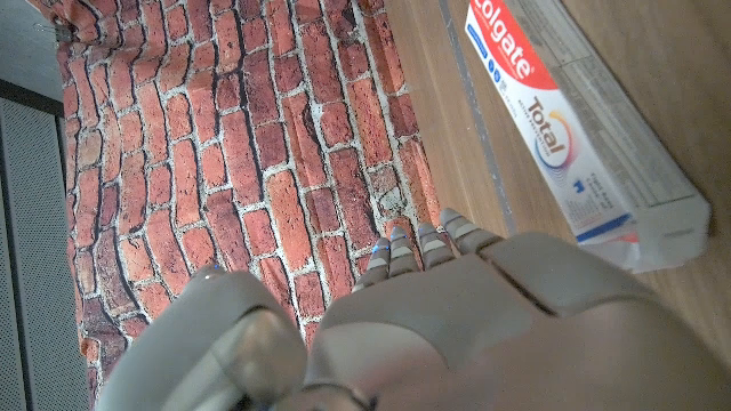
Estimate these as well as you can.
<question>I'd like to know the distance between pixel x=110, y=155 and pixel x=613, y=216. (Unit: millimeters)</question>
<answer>They're about 877 millimeters apart.</answer>
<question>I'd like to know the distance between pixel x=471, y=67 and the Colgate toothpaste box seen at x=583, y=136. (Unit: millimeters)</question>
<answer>They're about 172 millimeters apart.</answer>
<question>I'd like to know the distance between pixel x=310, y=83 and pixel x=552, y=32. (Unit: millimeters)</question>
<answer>They're about 492 millimeters apart.</answer>
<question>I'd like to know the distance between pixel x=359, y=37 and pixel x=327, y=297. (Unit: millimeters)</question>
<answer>They're about 514 millimeters apart.</answer>
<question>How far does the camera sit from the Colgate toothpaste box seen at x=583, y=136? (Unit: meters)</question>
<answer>Roughly 0.104 meters.</answer>
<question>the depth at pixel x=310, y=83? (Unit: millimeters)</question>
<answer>That's 540 millimeters.</answer>
